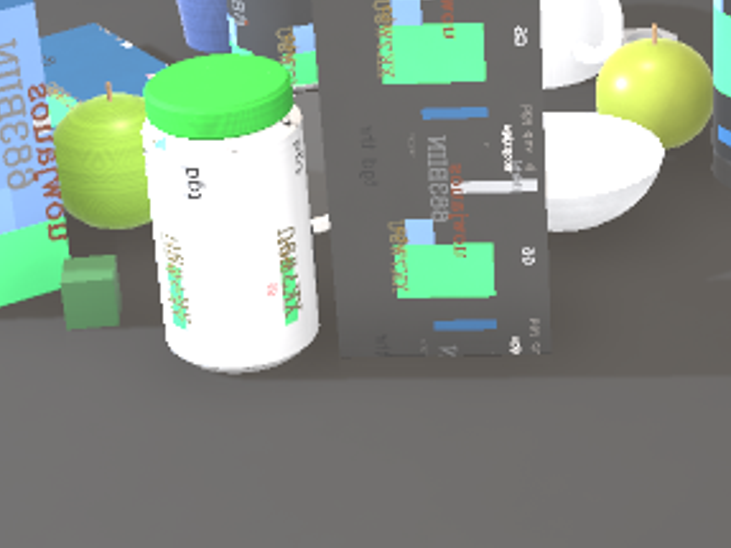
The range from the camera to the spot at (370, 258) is 87.4 centimetres.
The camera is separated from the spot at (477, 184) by 85.4 centimetres.
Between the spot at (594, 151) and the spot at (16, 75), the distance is 30.6 centimetres.
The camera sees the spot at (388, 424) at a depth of 84.8 centimetres.
